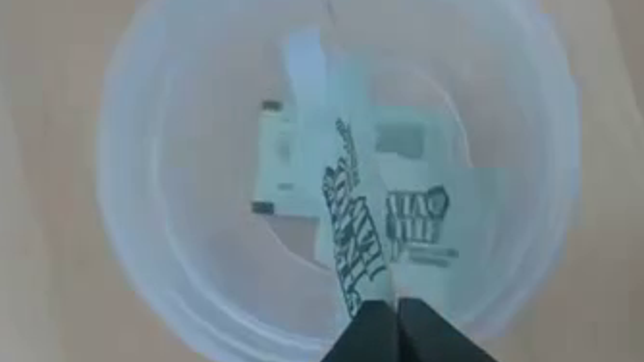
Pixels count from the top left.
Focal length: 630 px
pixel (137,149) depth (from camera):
15.0 cm
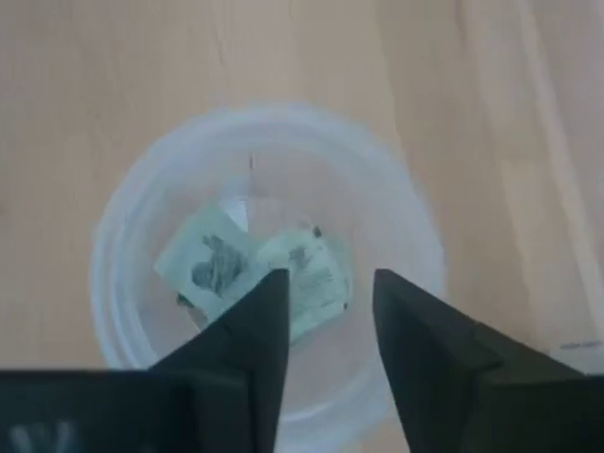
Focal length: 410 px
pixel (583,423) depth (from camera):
4.1 cm
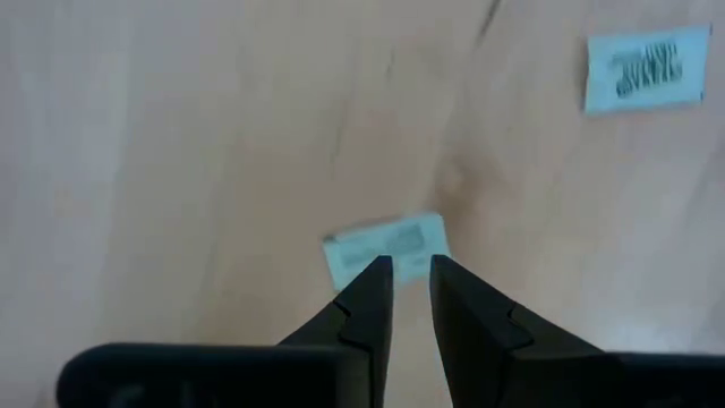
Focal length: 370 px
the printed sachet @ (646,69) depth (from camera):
17.6 cm
